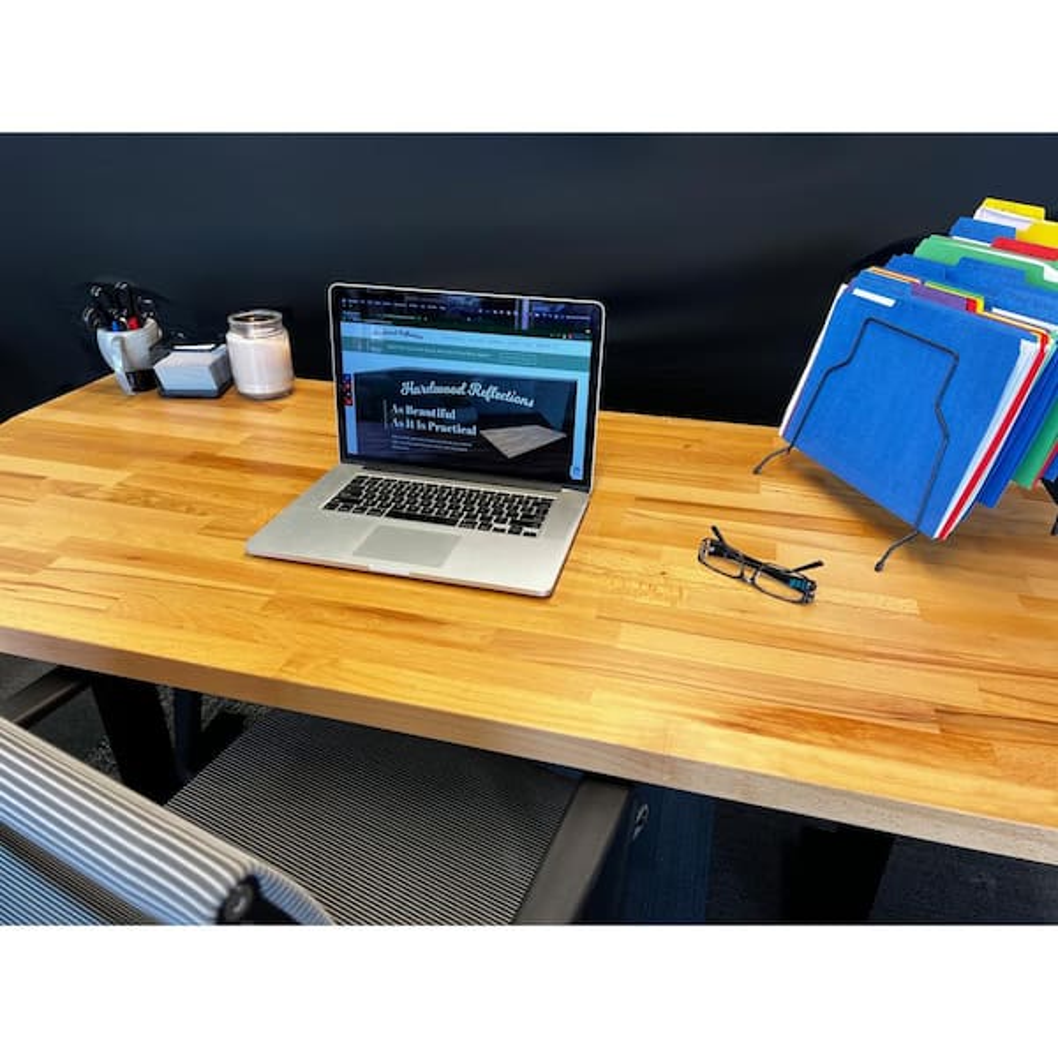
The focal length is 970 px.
The estimated depth of the blue file folder at pixel [901, 397] from the camera is 42.0 inches.
Judging from the image, the glass candle jar is about 5.4 inches long.
From the look of it, the eyeglasses are 40.5 inches from the camera.
Of the glass candle jar and the laptop at pixel [452, 438], the one with the larger depth is the glass candle jar.
